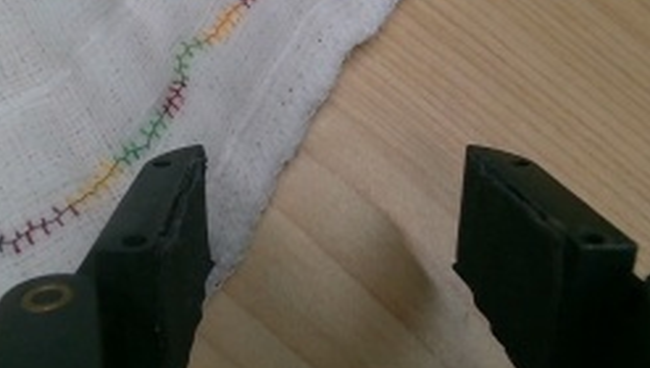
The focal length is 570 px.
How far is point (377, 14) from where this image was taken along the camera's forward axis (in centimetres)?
13.1

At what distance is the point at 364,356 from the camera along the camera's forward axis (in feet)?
0.363

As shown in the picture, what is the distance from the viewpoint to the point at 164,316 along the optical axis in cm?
6.6

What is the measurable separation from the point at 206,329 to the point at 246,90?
0.045 meters

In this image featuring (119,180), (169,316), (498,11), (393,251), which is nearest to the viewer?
(169,316)

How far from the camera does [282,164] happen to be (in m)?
0.115

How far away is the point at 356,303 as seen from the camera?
0.113m

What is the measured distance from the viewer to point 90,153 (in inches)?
3.62

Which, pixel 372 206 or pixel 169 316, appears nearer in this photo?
pixel 169 316

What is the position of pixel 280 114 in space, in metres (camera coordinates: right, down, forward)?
(-0.009, -0.014, 0.116)

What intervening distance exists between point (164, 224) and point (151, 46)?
0.044m

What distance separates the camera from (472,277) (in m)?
0.103

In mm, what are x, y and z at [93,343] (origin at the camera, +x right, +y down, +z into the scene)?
(-23, 16, 56)

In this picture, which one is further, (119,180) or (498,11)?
(498,11)

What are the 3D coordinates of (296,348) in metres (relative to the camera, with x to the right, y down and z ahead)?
(-0.006, 0.030, 0.108)

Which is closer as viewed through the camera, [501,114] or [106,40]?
[106,40]

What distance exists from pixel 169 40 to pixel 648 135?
4.53 inches

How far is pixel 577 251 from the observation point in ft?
0.226

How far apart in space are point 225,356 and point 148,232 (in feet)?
0.148

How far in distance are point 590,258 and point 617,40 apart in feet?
0.341

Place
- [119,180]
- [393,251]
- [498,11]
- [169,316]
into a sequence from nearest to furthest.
[169,316], [119,180], [393,251], [498,11]

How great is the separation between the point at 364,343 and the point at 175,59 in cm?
6.4

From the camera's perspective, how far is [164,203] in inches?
2.91
